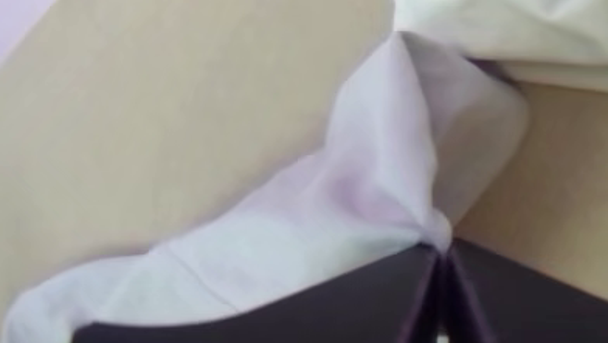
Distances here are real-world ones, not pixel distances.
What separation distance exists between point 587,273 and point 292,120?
16.0 centimetres

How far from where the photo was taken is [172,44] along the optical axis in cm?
32.1

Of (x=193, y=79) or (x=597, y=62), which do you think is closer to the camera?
(x=597, y=62)

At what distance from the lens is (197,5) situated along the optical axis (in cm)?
31.3

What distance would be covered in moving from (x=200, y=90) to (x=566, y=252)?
21.5 centimetres

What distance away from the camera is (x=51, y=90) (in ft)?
1.296

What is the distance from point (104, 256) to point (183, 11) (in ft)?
0.558

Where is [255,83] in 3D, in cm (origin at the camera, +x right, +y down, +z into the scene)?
(-2.7, -4.7, 28.6)

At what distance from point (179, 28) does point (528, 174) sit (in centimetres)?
22.4

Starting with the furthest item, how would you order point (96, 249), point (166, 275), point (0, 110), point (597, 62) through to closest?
1. point (0, 110)
2. point (96, 249)
3. point (166, 275)
4. point (597, 62)

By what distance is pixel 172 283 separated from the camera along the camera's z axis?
29.3 centimetres

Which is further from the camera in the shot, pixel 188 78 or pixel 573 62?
pixel 188 78

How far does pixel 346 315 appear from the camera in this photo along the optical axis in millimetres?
63

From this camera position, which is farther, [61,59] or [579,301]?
[61,59]

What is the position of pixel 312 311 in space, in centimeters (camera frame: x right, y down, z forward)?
(0.1, 1.7, 6.4)

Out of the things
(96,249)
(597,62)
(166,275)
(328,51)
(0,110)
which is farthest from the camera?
(0,110)

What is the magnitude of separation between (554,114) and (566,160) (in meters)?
0.021

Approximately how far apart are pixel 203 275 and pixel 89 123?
15.8 centimetres

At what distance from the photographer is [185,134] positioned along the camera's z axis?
0.311 metres

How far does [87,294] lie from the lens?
333mm

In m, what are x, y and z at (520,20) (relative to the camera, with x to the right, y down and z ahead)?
(0.076, -0.054, 0.174)

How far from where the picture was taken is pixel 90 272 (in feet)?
1.103

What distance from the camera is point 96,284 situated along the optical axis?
33.0 cm
